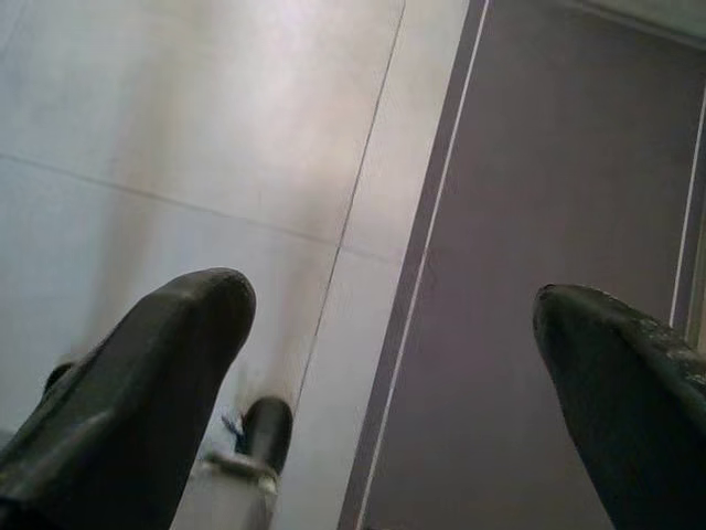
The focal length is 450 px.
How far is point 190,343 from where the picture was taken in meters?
0.073

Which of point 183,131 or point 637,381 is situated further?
point 183,131

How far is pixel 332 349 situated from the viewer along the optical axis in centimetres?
65.7

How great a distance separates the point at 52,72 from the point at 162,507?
84.0cm

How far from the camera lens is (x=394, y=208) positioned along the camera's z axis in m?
0.698

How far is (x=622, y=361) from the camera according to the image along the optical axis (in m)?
0.071

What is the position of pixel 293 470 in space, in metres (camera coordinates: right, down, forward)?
(-0.084, 0.295, 0.623)

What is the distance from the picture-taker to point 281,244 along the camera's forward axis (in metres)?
0.676

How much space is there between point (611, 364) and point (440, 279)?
61.6 centimetres

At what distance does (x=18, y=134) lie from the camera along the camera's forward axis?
2.230ft

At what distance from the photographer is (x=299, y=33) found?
2.415 feet

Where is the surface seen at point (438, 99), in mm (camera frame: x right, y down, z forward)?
(139, -261, 733)

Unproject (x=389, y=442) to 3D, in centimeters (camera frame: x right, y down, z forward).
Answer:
(5.2, 26.1, 63.8)

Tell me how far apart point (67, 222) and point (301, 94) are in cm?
40.5

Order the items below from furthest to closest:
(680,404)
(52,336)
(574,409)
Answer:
(52,336), (574,409), (680,404)

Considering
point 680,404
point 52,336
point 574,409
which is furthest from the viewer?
point 52,336

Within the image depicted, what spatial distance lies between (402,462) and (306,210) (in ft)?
1.292

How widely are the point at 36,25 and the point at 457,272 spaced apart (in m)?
0.768

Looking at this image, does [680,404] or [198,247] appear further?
[198,247]

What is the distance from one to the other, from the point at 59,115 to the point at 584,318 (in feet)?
2.682

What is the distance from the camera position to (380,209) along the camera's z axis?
0.696 meters

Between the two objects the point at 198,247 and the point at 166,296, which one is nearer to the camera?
the point at 166,296

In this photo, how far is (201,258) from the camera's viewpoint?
0.664 metres
